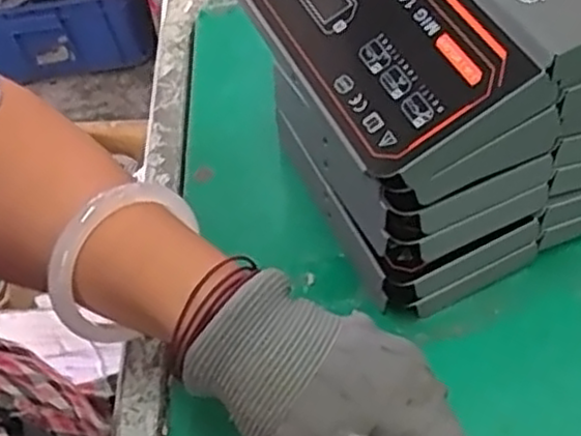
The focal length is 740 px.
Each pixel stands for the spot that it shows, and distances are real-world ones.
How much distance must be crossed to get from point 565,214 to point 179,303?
17.9 centimetres

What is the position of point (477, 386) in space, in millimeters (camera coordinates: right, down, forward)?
(82, 73, 319)

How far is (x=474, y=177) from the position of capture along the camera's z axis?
292 mm

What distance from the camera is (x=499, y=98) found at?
0.850 ft

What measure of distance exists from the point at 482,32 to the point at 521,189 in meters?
0.077

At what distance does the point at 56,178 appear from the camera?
0.320 metres

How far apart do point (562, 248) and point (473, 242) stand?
0.059m

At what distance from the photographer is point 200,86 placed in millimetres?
476

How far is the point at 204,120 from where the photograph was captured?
0.463m

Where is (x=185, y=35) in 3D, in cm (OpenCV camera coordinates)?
(-7.1, -12.6, 51.1)

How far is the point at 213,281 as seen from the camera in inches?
11.23

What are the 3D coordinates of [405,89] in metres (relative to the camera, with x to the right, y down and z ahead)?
(0.044, -0.049, 0.276)

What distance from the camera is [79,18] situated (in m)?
1.600

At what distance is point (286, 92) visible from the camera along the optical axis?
0.386 meters

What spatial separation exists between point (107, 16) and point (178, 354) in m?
1.445

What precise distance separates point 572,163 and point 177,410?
0.208m

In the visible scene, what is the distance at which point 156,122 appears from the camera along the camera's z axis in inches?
18.35
